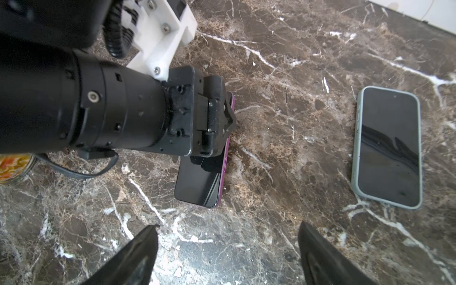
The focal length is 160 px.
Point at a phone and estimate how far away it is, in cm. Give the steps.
Location: (387, 178)
Edge pixels: (385, 202), (394, 90)
Apparent size = sqrt((394 - 385)**2 + (202 - 90)**2) = 112 px
Physical size ~ 15.2 cm
Distance = focal length * physical size / apparent size = 160 * 15.2 / 112 = 21.7 cm
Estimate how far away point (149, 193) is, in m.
0.225
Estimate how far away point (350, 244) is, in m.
0.191
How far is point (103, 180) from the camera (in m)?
0.235
